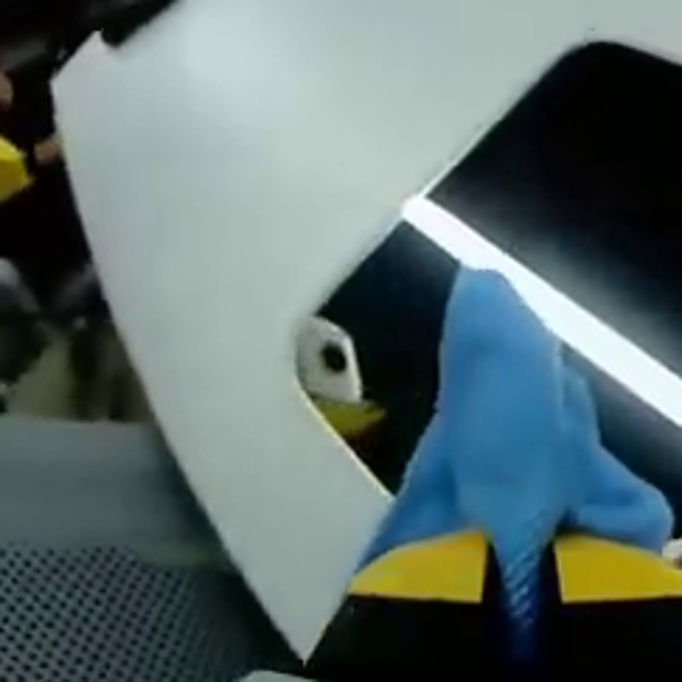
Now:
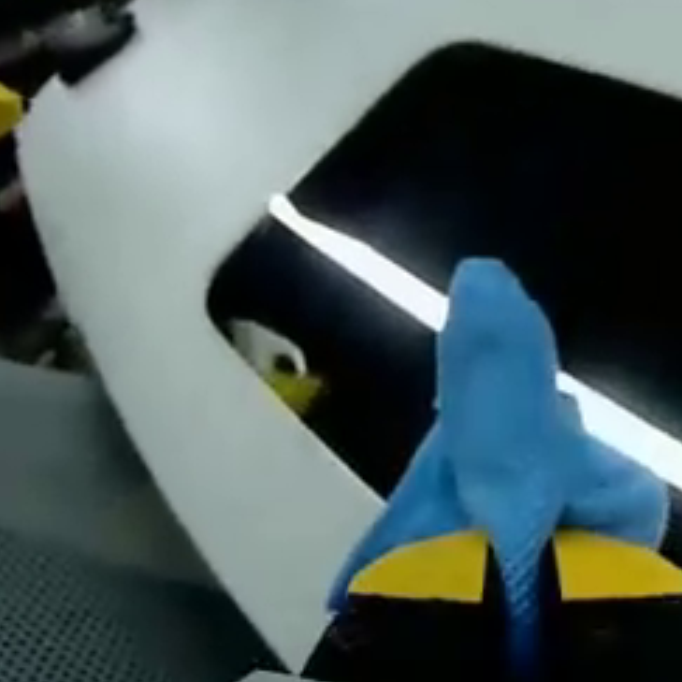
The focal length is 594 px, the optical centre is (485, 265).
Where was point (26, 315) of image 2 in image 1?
[63, 274]
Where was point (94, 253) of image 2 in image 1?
[145, 252]
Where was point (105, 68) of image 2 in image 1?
[154, 24]
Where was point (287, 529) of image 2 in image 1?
hidden
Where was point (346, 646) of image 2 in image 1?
on the gripper
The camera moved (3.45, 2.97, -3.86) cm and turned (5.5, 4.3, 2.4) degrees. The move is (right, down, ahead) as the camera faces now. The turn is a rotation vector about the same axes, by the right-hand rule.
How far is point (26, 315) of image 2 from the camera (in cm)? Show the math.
In image 1: (63, 274)
Lens distortion: too large to triangulate
Depth by eye ≈ 84.7 cm
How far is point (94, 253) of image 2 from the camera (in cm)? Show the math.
In image 1: (145, 252)
Lens distortion: too large to triangulate
Depth by eye ≈ 26.8 cm
